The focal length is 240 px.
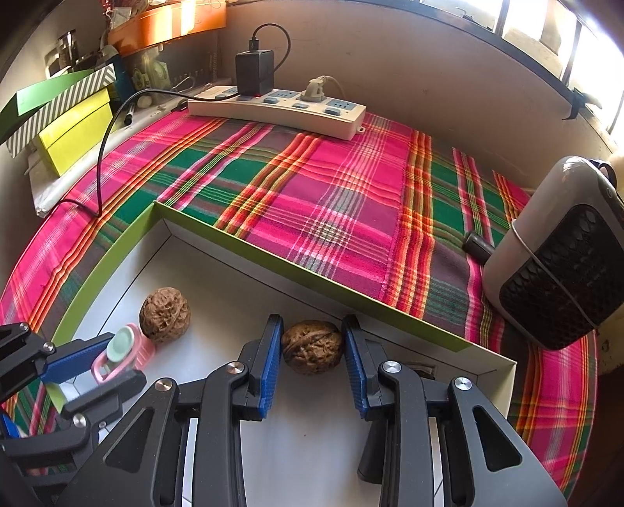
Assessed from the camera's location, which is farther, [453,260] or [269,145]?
[269,145]

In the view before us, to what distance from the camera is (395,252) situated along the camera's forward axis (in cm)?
16.5

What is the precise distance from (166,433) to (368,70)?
47.0 centimetres

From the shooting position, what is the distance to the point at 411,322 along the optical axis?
0.333 ft

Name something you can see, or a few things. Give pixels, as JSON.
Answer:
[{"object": "small grey heater", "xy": [554, 254]}]

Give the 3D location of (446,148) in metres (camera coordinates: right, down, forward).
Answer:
(0.198, -0.165, 0.280)

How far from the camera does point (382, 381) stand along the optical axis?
7.3cm

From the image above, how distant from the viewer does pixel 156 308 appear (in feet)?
0.326

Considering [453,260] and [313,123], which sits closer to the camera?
[453,260]

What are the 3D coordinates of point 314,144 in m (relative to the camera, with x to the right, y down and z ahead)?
(0.004, -0.125, 0.235)

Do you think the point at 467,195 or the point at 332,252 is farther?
the point at 467,195

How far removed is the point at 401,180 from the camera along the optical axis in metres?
0.216

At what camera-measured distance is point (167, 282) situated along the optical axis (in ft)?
0.446

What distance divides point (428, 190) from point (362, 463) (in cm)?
23.2

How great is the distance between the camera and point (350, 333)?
4.02 inches

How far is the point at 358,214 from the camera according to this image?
181mm

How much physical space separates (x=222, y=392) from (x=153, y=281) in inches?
4.22

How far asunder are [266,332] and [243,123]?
0.882ft
